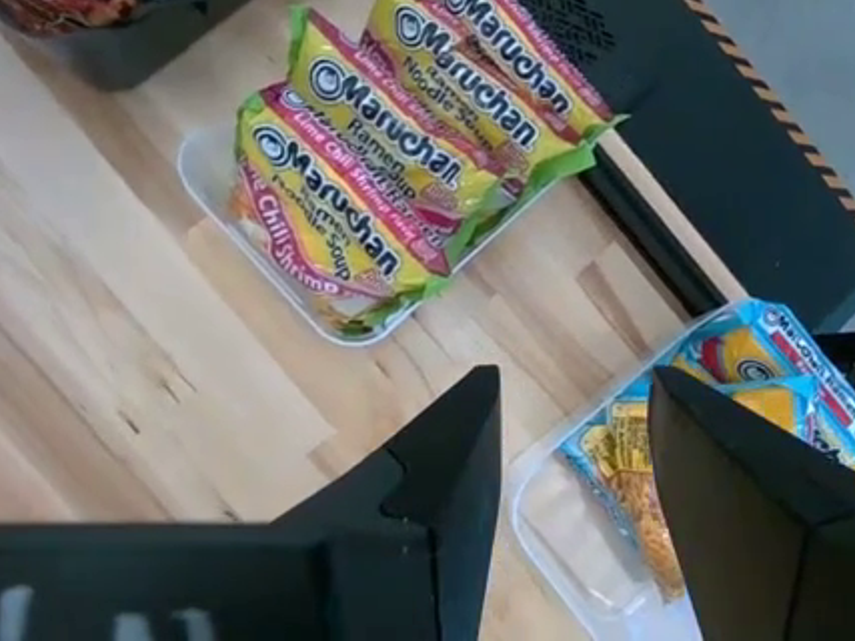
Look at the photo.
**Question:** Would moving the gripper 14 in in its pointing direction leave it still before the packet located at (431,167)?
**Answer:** No.

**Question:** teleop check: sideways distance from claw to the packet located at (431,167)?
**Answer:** Something like 0.055 m left.

